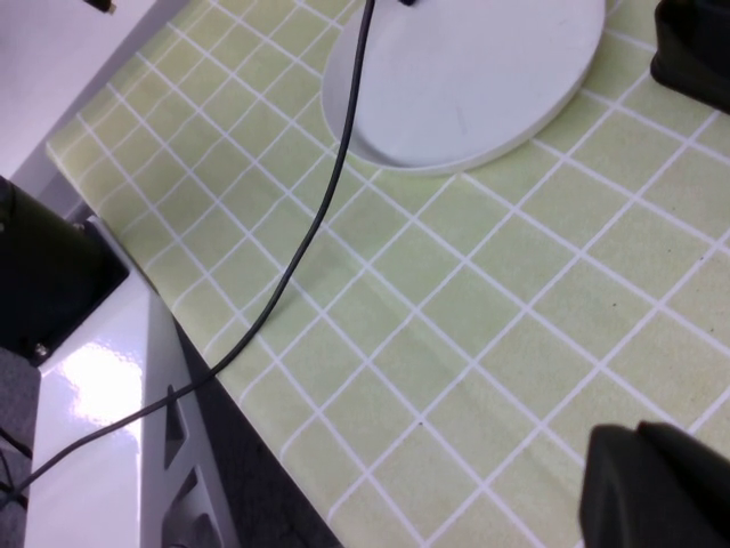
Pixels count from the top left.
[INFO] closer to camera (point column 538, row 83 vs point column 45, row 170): Point column 538, row 83
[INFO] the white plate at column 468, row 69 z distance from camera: 45 cm
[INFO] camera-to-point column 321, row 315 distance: 42 cm
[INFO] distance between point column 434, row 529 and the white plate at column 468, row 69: 29 cm
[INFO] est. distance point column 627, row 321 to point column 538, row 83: 16 cm
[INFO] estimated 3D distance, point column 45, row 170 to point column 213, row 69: 21 cm
